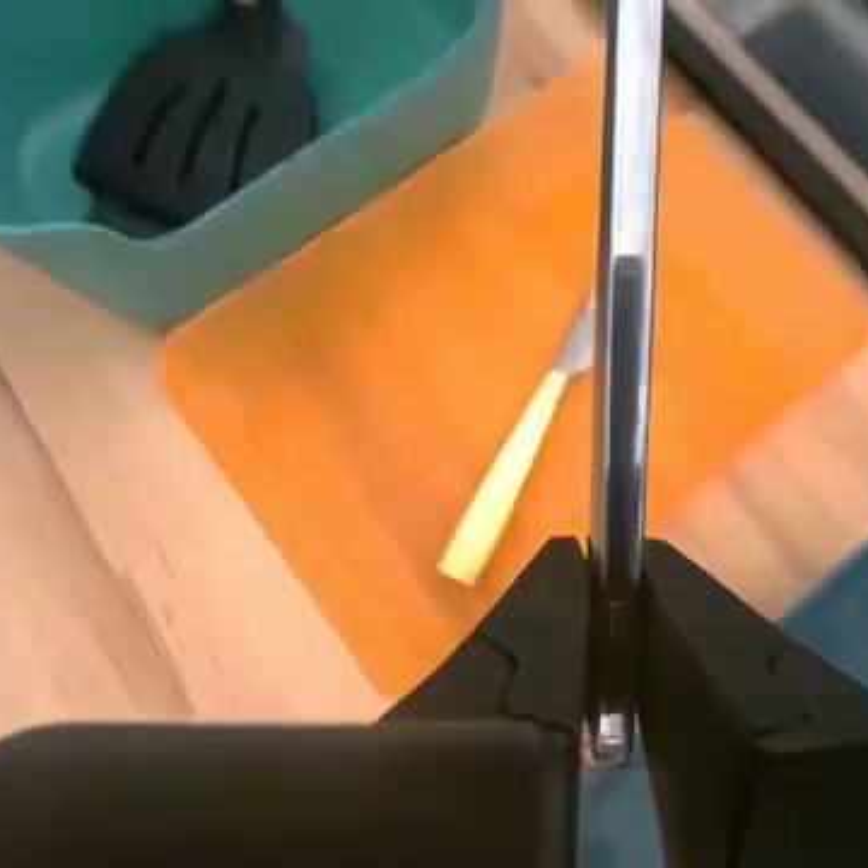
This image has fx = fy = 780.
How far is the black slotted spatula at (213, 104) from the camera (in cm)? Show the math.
Real span ~ 13.4 cm
Edge pixels: (88, 187), (306, 44)
Span in pixels = sqrt((306 - 88)**2 + (187 - 44)**2) = 261 px
Distance from the camera = focal length * real span / span in pixels = 780 * 13.4 / 261 = 40.0 cm
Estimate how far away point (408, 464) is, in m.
0.375
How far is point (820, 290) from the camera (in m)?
0.410
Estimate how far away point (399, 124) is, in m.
0.364
